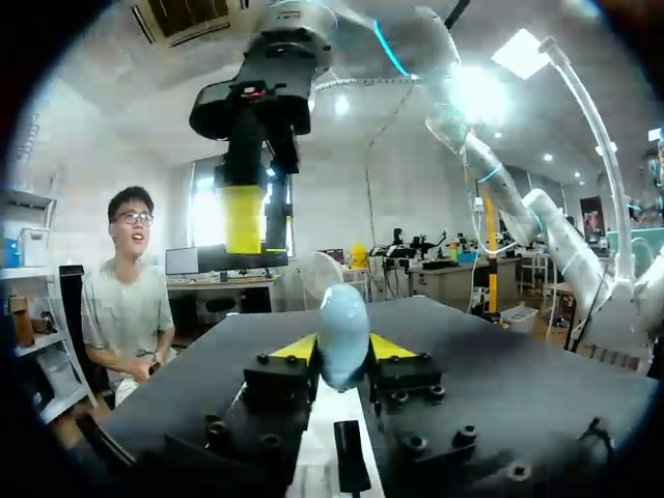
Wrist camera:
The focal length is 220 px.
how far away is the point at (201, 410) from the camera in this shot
In this image, the depth of the point at (201, 410) is roughly 0.6 feet.
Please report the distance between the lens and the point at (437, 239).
The point at (437, 239) sits 9.3 feet from the camera.
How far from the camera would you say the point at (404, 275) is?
The distance between the lens and the point at (404, 275) is 7.2 feet.
